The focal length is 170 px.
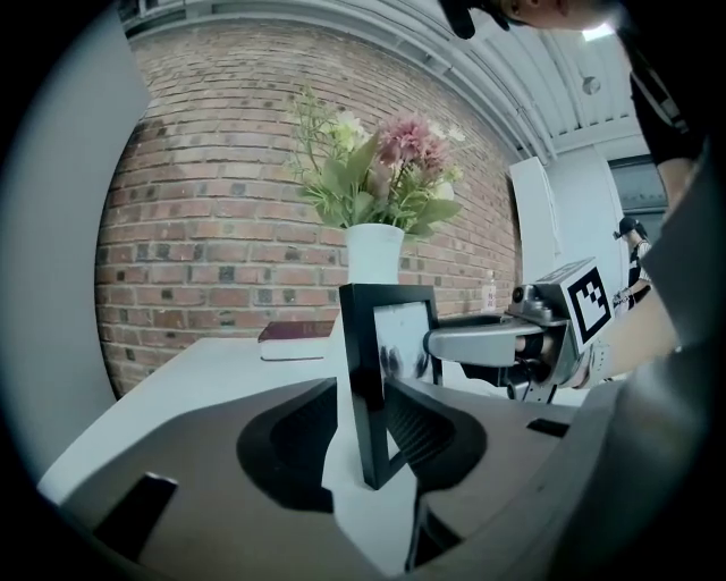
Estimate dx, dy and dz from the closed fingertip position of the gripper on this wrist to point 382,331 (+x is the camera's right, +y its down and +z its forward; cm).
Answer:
(0.5, -2.3, 0.4)

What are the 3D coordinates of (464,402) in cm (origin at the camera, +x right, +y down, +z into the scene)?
(4.6, 5.3, 6.3)

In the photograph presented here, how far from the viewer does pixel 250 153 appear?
37.3 centimetres

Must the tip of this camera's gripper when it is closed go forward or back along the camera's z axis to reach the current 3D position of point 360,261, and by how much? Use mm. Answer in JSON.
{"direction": "forward", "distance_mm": 40}

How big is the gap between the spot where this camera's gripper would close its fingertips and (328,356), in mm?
56

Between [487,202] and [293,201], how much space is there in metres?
1.129

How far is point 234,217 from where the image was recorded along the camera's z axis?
376 millimetres

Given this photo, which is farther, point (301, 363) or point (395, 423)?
point (301, 363)

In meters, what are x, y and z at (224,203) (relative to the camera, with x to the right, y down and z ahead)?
(-0.377, -0.228, 0.360)

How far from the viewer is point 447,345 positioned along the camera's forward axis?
0.455 feet

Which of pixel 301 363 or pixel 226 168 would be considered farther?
pixel 226 168

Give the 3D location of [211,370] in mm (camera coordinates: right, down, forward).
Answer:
(-265, 145, 223)

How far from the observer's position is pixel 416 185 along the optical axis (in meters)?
0.120

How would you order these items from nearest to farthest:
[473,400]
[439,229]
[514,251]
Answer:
[473,400], [439,229], [514,251]

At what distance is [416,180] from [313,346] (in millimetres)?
315

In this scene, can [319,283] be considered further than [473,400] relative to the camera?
Yes

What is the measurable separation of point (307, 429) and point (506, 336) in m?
0.158

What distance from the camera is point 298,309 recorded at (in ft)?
1.511

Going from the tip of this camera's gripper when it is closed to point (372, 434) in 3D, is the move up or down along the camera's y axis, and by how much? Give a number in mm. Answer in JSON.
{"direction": "down", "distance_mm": 54}

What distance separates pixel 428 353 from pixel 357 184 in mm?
167

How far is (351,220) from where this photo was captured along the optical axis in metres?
0.147

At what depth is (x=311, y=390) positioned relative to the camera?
0.090 meters

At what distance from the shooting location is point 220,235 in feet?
1.196

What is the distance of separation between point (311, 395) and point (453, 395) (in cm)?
7.6

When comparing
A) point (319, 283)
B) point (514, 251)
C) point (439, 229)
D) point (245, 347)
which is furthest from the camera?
point (514, 251)

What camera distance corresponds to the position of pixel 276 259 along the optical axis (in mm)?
431

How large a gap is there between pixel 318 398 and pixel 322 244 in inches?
17.71
